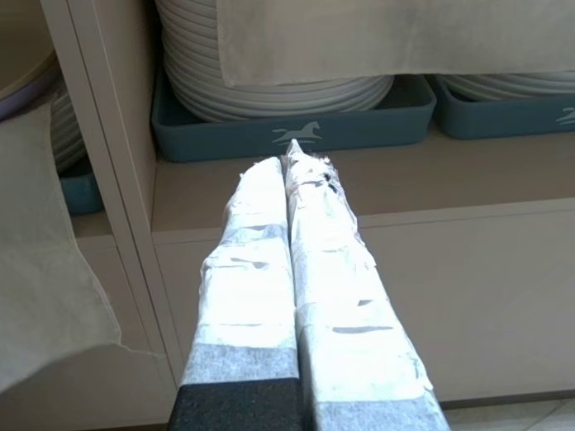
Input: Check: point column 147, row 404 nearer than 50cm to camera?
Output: no
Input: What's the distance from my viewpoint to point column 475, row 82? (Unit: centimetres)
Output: around 47.3cm
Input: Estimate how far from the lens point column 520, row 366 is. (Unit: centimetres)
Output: around 63.3cm
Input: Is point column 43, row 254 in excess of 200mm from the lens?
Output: yes
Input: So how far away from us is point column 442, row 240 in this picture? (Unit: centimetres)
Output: around 46.0cm
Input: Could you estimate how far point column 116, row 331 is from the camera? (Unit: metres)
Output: around 0.469m
